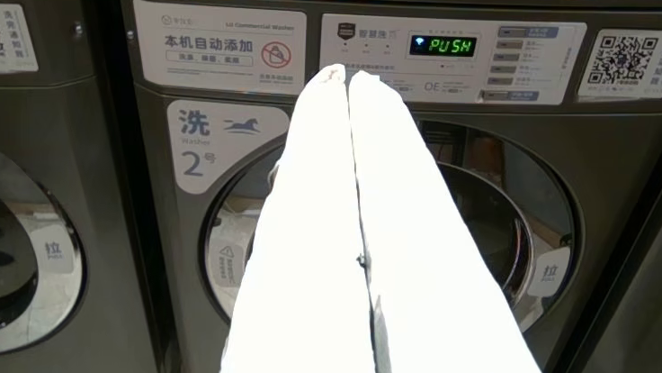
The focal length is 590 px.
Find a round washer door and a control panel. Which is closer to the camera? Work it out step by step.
Round washer door: at (507, 223), depth: about 81.2 cm
Control panel: at (451, 47), depth: about 63.6 cm
Depths: 63.6 < 81.2
Answer: control panel
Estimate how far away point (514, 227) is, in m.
0.816
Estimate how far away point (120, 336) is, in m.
1.020
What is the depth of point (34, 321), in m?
0.979
